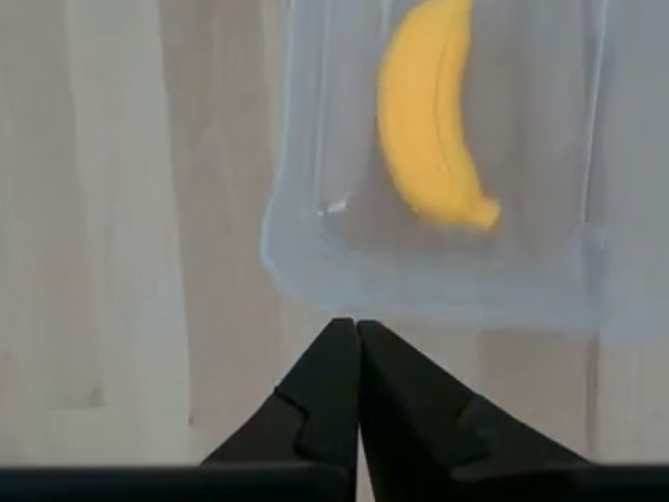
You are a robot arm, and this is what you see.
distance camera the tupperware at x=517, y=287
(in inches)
About 10.2 in
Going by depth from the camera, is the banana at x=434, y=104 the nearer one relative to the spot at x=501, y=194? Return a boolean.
True
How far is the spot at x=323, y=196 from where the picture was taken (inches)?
About 10.3 in
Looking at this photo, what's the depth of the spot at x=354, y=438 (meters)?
About 0.066 m
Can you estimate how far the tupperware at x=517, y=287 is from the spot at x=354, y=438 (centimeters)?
About 21.0 cm
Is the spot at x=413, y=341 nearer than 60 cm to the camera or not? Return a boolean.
True
